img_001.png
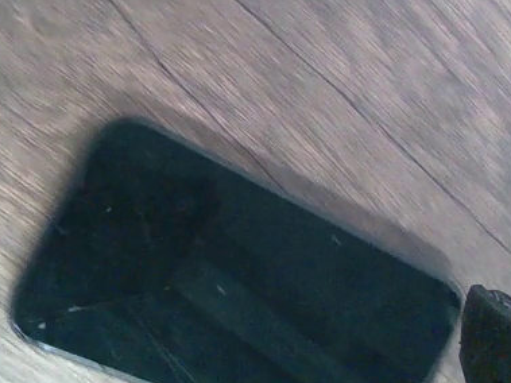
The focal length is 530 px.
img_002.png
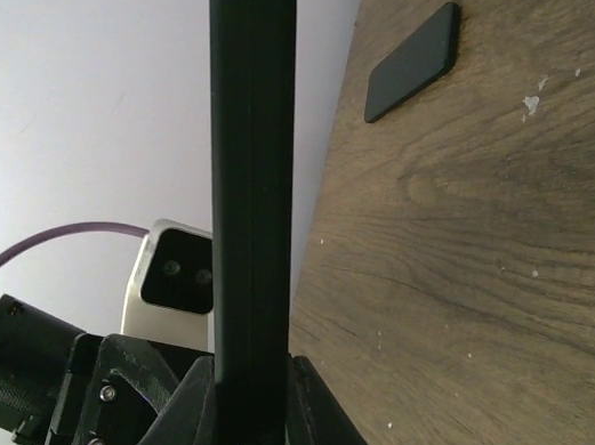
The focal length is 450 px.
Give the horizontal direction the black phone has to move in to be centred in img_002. left
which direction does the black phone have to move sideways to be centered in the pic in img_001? right
